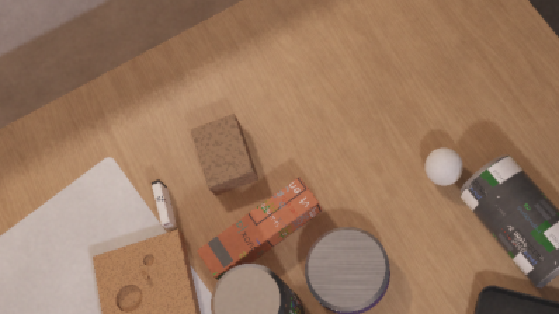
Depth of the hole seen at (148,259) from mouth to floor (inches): 0.2
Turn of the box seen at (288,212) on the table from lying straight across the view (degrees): 34
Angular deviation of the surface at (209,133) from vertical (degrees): 90
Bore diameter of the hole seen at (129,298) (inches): 1.1
